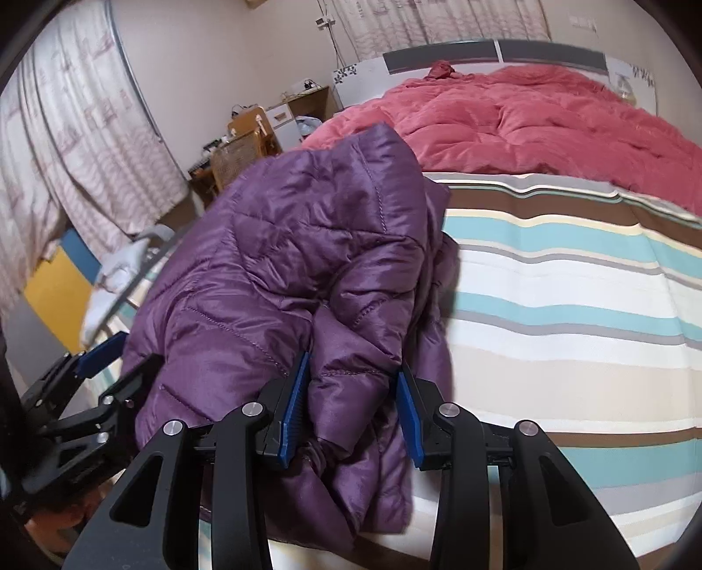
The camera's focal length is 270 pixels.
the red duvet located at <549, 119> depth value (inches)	16
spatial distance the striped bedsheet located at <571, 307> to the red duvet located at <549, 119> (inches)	23
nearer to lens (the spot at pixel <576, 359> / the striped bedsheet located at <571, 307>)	spot at pixel <576, 359>
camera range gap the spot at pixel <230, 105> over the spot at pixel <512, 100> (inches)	46
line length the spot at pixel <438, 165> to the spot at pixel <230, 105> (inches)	89
